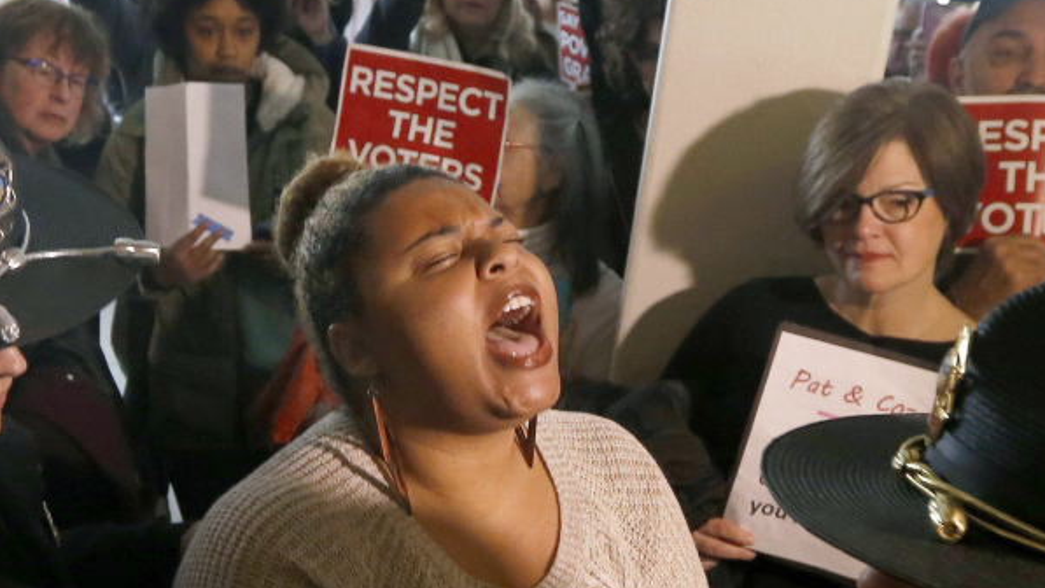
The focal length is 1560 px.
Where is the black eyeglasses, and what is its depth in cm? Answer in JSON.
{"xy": [879, 205], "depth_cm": 155.1}
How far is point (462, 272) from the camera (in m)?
1.195
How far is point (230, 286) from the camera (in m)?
1.798
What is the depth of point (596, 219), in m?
1.773
